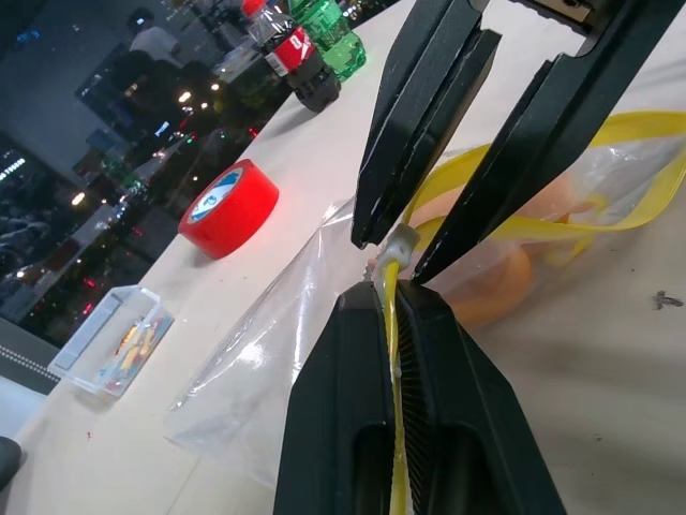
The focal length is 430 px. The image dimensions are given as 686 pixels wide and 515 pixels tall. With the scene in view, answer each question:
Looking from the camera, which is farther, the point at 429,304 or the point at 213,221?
the point at 213,221

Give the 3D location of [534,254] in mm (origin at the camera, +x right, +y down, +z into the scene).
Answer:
(77, -3, 170)

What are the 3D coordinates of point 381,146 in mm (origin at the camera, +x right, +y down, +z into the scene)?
(8, -25, 92)

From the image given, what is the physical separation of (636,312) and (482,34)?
0.103m

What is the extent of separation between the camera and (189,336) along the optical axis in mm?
357

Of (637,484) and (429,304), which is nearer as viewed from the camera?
(429,304)

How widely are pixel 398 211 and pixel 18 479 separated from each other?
1.509 ft

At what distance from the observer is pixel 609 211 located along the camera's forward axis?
6.44 inches

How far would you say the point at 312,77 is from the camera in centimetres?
50.8

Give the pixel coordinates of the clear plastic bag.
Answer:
(322,322)

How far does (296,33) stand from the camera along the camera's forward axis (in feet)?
1.600

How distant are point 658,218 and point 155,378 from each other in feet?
1.136

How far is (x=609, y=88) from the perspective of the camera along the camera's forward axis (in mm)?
86

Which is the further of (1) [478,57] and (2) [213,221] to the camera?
(2) [213,221]

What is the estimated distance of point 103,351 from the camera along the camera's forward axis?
418mm

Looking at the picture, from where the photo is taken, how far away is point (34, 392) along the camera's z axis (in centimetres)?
60.2

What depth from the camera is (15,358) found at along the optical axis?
0.584m

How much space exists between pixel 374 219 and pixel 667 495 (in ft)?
0.319
